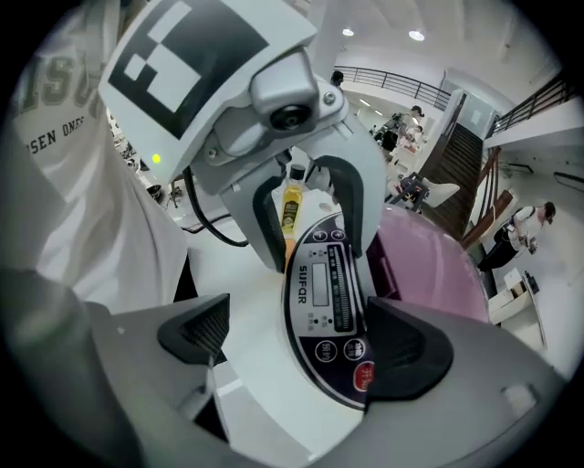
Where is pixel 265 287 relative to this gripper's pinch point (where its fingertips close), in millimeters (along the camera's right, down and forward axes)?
(-66, 79, 194)

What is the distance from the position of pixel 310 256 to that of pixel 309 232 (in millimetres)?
34

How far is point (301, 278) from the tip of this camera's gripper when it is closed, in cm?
2.0

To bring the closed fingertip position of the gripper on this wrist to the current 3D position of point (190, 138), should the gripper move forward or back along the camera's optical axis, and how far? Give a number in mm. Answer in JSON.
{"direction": "back", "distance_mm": 52}

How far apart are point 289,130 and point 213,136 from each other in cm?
5.1

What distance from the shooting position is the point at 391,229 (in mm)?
142

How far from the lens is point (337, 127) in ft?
0.269

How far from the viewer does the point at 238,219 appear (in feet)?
0.370

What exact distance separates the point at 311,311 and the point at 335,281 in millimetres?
32

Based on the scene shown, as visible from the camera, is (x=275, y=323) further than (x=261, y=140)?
Yes

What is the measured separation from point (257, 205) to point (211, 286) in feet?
0.916

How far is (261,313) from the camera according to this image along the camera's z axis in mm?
261

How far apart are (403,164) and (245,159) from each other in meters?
3.246

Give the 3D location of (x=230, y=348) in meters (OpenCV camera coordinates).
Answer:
(-0.128, 0.228, 0.201)

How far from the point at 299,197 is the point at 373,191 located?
0.786 feet

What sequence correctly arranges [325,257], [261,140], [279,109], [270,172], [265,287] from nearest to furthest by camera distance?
[279,109]
[261,140]
[270,172]
[325,257]
[265,287]

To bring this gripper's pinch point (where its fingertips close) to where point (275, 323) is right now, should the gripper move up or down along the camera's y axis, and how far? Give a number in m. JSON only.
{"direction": "down", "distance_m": 0.139}

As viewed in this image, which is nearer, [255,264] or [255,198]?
[255,198]

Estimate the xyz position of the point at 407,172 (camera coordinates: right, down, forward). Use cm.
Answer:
(215.2, -113.2, 211.4)

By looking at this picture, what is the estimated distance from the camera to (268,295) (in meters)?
0.289

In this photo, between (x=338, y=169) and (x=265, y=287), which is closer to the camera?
(x=338, y=169)

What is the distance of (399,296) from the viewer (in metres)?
0.091

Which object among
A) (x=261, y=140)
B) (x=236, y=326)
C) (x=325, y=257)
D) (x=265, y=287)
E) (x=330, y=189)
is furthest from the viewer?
(x=330, y=189)

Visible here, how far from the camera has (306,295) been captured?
10.8 centimetres

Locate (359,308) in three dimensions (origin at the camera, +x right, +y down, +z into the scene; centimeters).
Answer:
(5.0, 6.1, 9.4)

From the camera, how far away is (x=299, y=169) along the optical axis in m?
0.279

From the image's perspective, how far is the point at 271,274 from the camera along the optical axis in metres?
0.324
